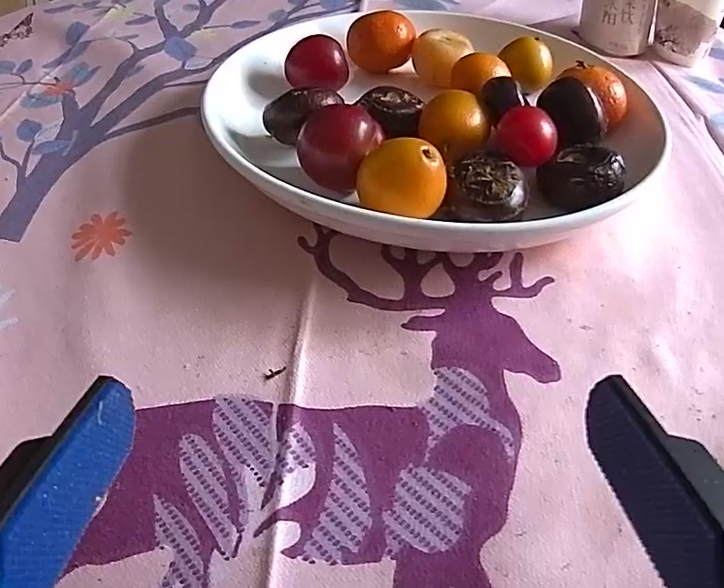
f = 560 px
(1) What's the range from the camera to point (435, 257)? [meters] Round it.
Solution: 0.24 m or so.
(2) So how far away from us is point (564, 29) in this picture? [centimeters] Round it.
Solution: Point (564, 29) sits about 44 cm away.
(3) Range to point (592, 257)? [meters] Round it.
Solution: It's roughly 0.24 m from the lens.
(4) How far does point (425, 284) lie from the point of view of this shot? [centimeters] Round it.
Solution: Roughly 23 cm from the viewpoint.
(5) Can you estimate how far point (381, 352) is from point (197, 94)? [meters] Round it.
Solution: 0.23 m or so.
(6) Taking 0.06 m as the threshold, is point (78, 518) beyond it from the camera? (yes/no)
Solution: Yes
